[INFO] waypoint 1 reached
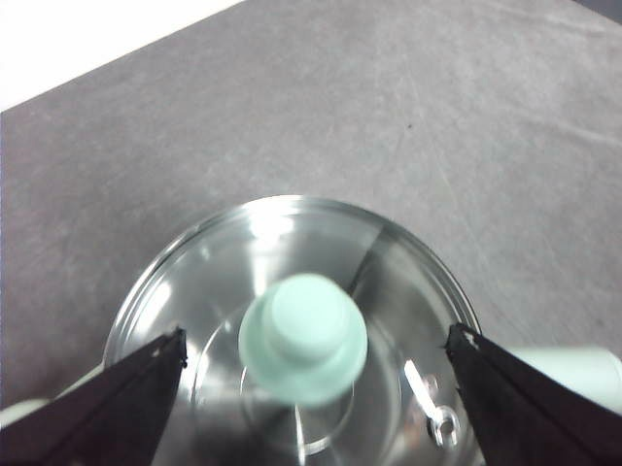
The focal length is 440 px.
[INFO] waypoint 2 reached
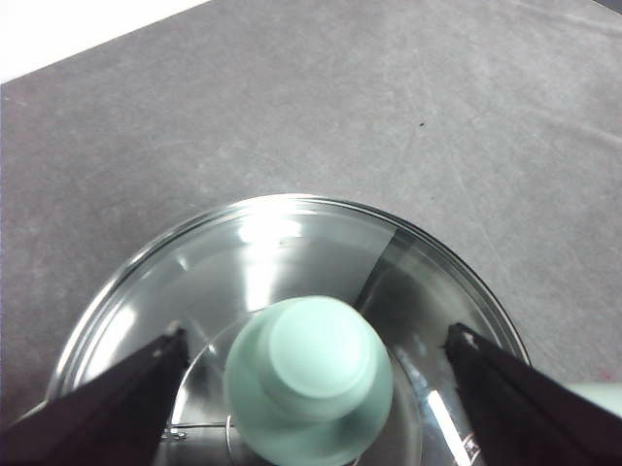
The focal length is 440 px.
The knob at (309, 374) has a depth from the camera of 10.8 centimeters.
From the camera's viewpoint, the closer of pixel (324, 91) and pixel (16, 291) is pixel (16, 291).
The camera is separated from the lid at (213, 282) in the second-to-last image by 21.6 centimeters.
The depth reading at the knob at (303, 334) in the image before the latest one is 14.9 centimeters.
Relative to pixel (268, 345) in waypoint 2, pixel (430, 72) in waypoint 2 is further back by 36.2 centimeters.
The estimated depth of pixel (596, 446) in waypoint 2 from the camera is 6.8 centimeters.
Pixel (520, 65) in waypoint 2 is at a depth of 49.3 centimeters.
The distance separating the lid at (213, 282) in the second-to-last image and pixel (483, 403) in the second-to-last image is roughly 14.6 centimeters.
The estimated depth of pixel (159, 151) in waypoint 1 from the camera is 42.6 centimeters.
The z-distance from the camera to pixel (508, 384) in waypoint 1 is 8.8 centimeters.
